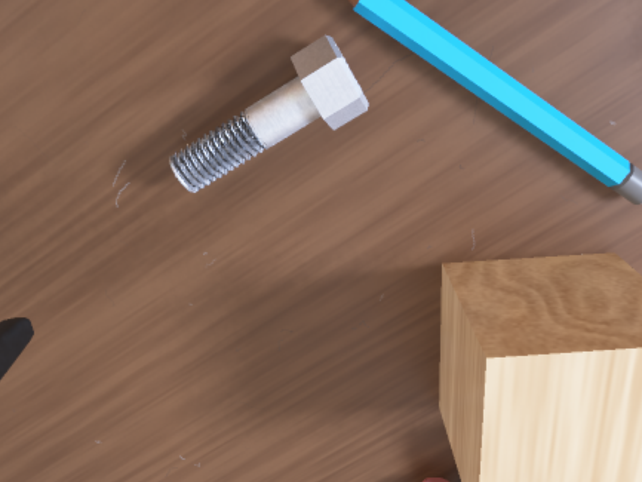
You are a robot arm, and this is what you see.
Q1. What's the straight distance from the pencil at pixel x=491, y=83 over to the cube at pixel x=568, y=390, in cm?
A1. I get 6.8 cm.

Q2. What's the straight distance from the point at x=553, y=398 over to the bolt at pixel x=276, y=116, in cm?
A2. I get 8.2 cm.

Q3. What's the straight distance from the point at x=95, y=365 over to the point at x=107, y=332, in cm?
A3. I get 1.1 cm.

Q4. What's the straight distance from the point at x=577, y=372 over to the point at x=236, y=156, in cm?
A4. I get 8.5 cm.

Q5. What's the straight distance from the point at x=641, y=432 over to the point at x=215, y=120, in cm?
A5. I get 11.6 cm.

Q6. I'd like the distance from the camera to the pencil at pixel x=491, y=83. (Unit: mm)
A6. About 135 mm.

